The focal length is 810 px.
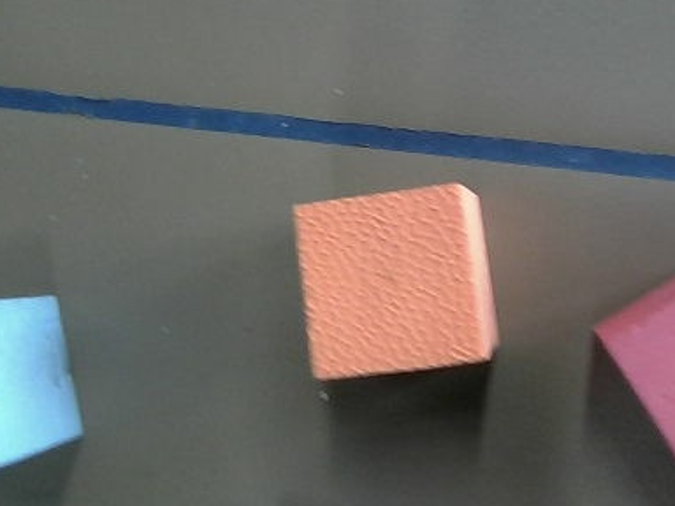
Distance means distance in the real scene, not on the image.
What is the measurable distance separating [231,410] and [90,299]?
8.0 cm

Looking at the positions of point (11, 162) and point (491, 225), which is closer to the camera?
point (491, 225)

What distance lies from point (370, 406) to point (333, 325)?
0.07m

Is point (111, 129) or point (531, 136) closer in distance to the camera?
point (531, 136)

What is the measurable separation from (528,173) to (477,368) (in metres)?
0.08

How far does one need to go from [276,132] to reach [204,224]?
5.0 centimetres

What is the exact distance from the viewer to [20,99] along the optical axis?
0.38m

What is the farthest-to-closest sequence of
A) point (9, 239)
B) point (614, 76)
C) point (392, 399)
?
point (9, 239) → point (392, 399) → point (614, 76)

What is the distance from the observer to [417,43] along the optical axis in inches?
13.11

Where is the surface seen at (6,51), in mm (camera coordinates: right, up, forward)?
(-150, 92, 384)

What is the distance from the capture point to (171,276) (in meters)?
0.36

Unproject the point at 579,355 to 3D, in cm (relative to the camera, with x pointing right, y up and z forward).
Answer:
(9.4, -4.0, 31.3)

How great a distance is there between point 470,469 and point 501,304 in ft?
0.22

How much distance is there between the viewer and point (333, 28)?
343 millimetres

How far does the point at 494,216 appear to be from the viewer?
0.32 metres

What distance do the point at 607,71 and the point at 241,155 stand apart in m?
0.16

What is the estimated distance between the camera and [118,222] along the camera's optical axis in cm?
36.7

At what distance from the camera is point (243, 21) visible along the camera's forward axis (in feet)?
1.16

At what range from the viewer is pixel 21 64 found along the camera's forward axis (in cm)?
38.2

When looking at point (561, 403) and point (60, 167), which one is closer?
point (561, 403)

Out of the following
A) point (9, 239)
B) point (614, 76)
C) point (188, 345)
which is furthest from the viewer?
point (9, 239)

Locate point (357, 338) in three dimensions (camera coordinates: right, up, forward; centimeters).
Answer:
(0.7, -2.9, 27.7)

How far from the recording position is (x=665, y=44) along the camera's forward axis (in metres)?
0.31
